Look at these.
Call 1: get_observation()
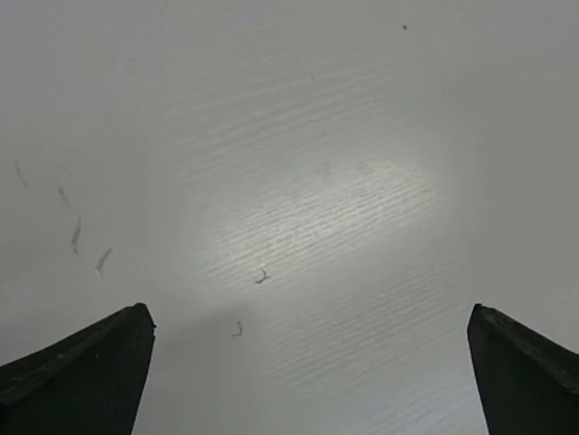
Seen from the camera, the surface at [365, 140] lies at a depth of 33.1 cm.
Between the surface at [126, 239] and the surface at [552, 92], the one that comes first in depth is the surface at [126, 239].
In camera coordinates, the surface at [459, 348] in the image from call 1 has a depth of 33.4 cm.
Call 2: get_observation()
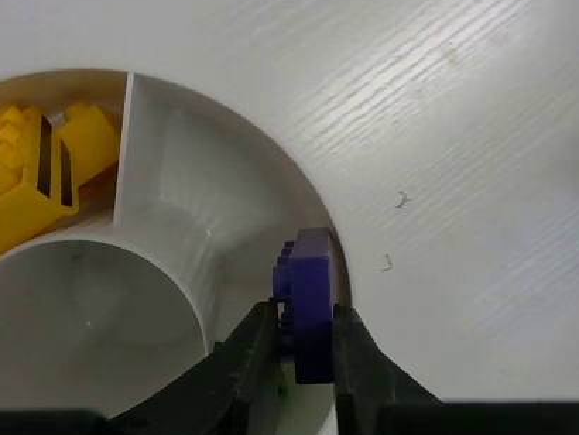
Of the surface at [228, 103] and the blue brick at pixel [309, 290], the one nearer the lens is the blue brick at pixel [309, 290].
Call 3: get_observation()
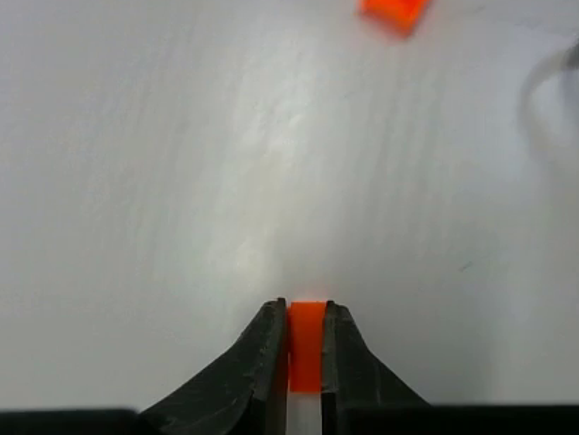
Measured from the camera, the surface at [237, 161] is 15.6 cm away.
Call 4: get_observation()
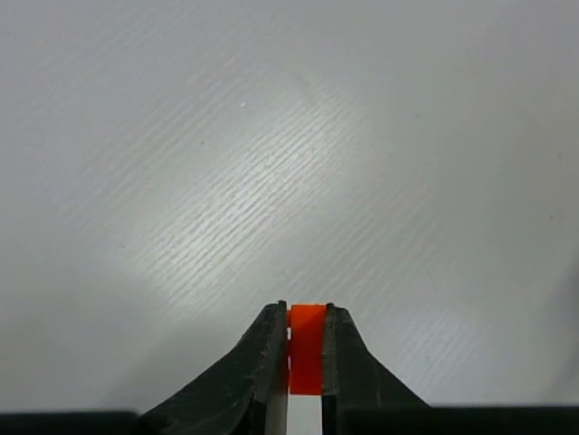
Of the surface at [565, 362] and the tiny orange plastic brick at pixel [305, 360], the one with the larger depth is the surface at [565, 362].
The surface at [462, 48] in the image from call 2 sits 25.5 cm from the camera.
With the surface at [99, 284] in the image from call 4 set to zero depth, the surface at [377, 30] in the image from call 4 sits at 6.1 cm.
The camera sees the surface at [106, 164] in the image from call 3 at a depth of 15.8 cm.
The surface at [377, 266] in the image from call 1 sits 32.5 cm from the camera.
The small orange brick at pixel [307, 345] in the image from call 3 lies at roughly 14.3 cm from the camera.
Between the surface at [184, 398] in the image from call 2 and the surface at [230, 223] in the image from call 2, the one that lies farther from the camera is the surface at [230, 223] in the image from call 2.
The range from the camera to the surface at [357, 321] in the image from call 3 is 15.0 cm.
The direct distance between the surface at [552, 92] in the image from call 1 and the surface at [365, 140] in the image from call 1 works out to 14.8 cm.
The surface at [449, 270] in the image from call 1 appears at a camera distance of 33.7 cm.
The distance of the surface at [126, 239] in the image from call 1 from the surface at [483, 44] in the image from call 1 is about 25.5 cm.
